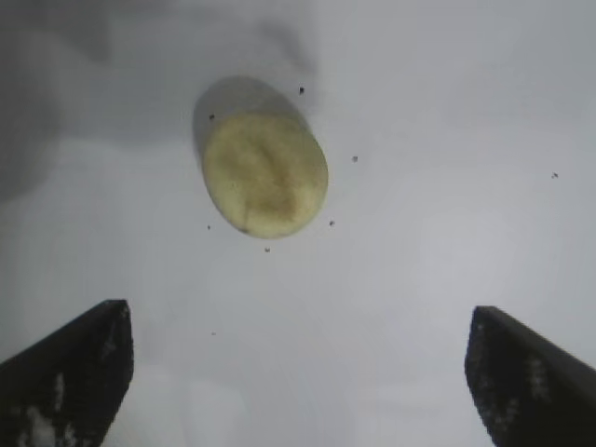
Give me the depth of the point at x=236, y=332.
Looks like 9.9 inches.

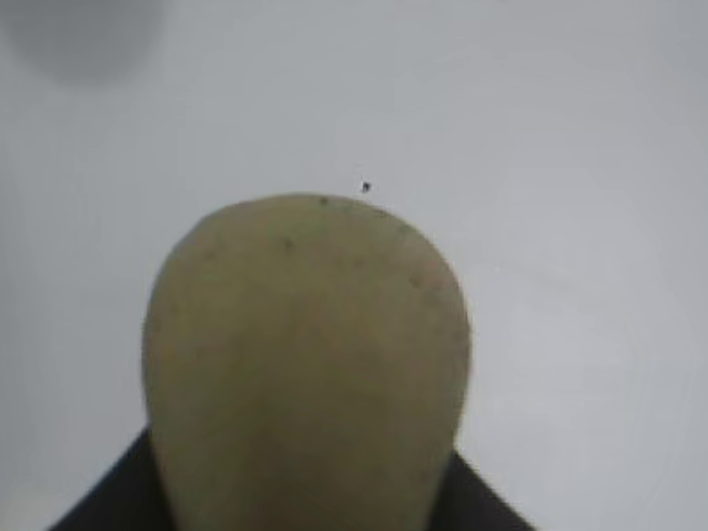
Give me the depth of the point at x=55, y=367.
Looks like 9.8 inches.

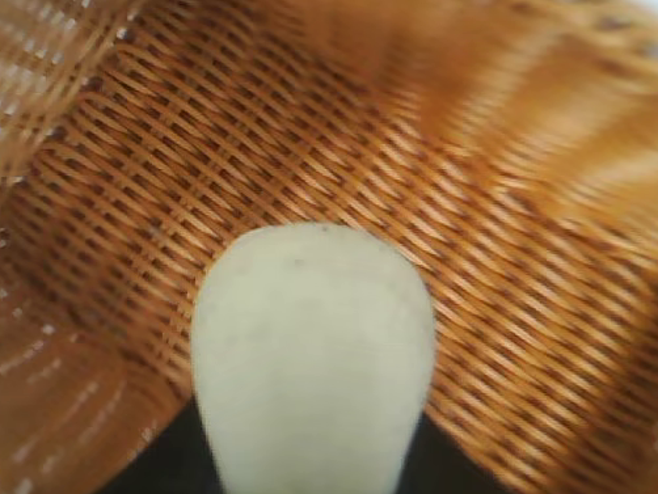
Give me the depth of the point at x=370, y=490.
Looks like 3.1 inches.

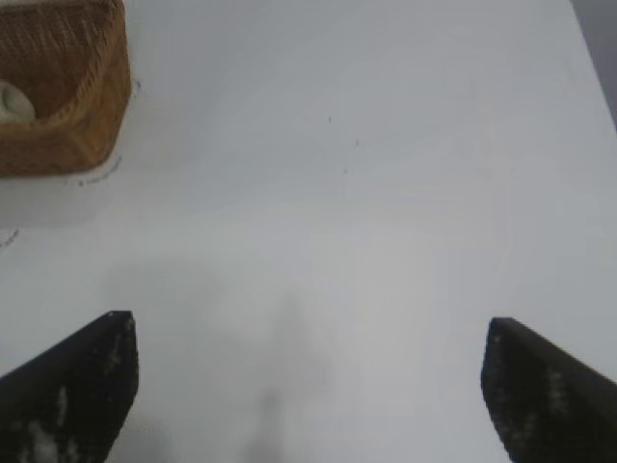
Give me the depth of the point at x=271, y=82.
Looks like 21.7 inches.

